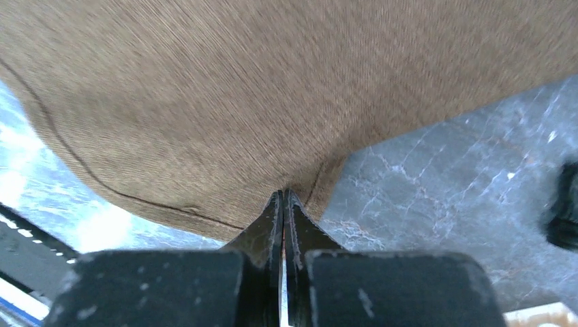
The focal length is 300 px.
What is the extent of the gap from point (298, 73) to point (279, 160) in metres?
0.043

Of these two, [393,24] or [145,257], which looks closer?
[145,257]

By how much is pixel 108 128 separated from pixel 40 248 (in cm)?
10.2

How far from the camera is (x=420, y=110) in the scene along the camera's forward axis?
136 mm

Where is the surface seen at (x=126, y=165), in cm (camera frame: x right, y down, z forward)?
(-8.4, 0.0, 15.3)

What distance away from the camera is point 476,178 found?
146mm

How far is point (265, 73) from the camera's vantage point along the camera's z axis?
139mm

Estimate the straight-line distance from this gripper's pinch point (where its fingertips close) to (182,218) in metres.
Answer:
0.061

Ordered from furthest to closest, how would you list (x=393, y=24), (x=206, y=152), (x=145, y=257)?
(x=206, y=152) → (x=393, y=24) → (x=145, y=257)

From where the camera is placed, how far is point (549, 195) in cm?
14.5

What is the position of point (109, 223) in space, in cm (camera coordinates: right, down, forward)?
(-10.6, 3.5, 17.4)

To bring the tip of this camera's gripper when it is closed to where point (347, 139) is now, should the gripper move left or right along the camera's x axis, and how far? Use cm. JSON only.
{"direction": "right", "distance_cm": 3.1}

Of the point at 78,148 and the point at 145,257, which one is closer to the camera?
the point at 145,257

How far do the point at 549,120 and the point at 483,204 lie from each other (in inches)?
1.89

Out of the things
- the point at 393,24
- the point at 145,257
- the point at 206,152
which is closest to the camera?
the point at 145,257

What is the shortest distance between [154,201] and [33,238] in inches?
3.62

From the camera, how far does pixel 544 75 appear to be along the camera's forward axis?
125mm

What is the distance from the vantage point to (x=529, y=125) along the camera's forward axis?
136mm

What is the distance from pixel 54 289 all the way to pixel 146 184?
11.4 centimetres

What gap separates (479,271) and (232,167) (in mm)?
127

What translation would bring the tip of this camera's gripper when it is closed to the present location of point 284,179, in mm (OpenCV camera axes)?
(0, -9, 3)

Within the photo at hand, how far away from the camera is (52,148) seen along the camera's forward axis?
0.519 ft

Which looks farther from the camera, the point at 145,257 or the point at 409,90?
the point at 409,90

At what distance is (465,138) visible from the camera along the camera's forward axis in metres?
0.141

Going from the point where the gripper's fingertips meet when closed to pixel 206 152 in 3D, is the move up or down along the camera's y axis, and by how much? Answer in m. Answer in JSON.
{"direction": "up", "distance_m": 0.023}

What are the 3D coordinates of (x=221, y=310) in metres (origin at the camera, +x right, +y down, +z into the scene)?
(-0.007, 0.015, 0.031)

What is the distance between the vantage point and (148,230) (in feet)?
0.568
